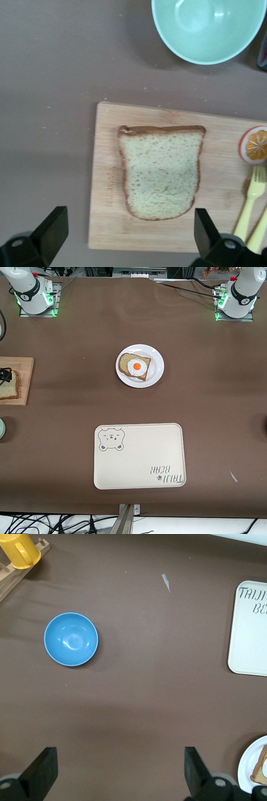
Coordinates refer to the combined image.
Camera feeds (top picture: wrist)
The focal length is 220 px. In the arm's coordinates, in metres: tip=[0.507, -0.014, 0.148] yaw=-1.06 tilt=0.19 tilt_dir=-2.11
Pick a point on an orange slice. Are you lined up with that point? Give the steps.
Orange slice: pixel (259, 144)
Spot straight below the gripper: (128, 153)
Offset right in the image ≈ 0.189 m
Offset up in the image ≈ 0.001 m
Image right, in the arm's axes = (cos(yaw), sin(yaw)) = (cos(-1.06), sin(-1.06)) = (0.489, -0.872)
Image up, in the arm's axes = (-sin(yaw), cos(yaw)) = (0.872, 0.489)
Move = offset right × image right + offset up × image up = 0.189 × (0.489, -0.872) + 0.001 × (0.872, 0.489) = (0.093, -0.164) m
Goal = tip + move = (0.507, -0.014) + (0.093, -0.164) = (0.600, -0.178) m
Distance to move = √(0.093² + (-0.164)²) = 0.189 m
Lined up (within 0.02 m)? 0.189 ≥ 0.02, so no
